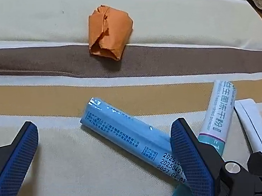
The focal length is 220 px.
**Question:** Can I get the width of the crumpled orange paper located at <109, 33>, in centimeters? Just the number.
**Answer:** 3.4

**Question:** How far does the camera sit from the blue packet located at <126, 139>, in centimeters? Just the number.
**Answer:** 11.6

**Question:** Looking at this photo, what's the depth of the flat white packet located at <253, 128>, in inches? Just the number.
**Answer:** 5.0

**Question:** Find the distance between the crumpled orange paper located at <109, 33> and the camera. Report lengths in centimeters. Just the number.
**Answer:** 16.1

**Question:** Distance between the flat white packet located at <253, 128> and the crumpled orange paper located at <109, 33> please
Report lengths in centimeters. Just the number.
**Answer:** 13.1

